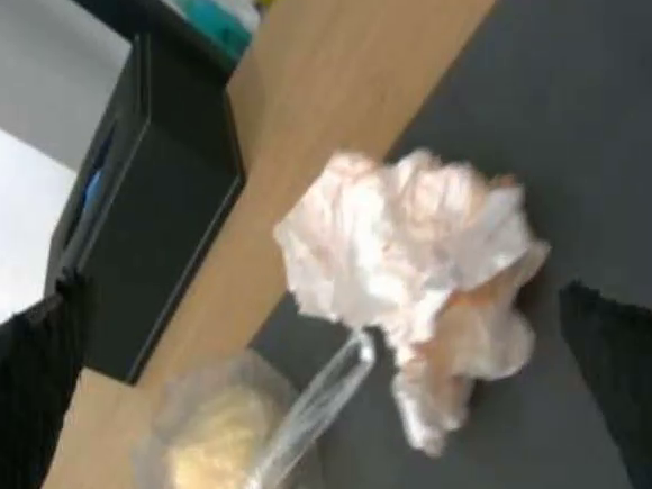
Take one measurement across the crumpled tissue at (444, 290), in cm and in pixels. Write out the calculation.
Real span ≈ 11.6 cm
Opposite edges: (332, 155), (513, 373)
Span in the image = sqrt((513 - 332)^2 + (373 - 155)^2) = 283 px
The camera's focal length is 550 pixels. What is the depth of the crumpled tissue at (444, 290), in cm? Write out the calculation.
Distance = focal length * real span / span in the image = 550 * 11.6 / 283 = 22.5 cm
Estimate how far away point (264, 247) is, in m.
0.40
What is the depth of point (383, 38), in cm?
34.4
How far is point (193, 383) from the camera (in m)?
0.31
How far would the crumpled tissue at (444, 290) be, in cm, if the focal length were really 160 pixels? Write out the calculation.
Distance = focal length * real span / span in the image = 160 * 11.6 / 283 = 6.6 cm
